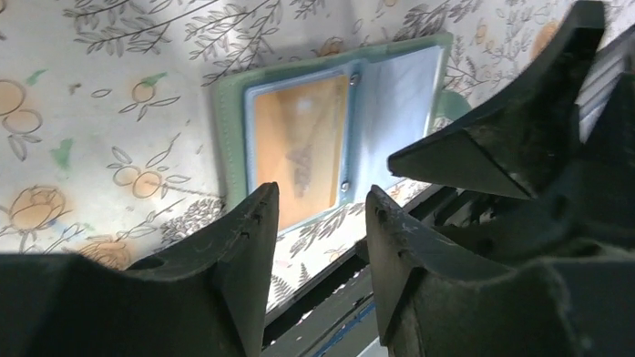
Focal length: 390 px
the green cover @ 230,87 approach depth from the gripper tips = 4.7 cm
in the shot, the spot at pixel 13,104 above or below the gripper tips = above
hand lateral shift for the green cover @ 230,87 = 3.9 cm to the left
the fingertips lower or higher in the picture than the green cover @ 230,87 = lower
